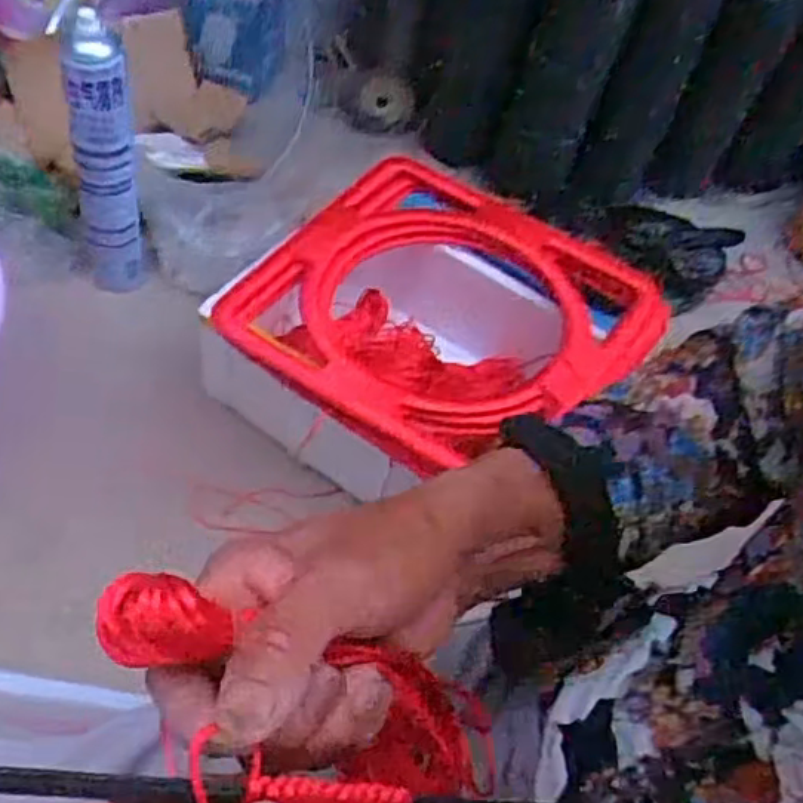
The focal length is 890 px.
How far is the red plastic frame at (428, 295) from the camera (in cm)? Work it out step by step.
Endpoints: (202, 313), (668, 325)
True size ~ 46.3 cm
Apparent size = sqrt((668 - 202)**2 + (325 - 313)**2) = 466 px
Depth = focal length * true size / apparent size = 890 * 46.3 / 466 = 88.4 cm
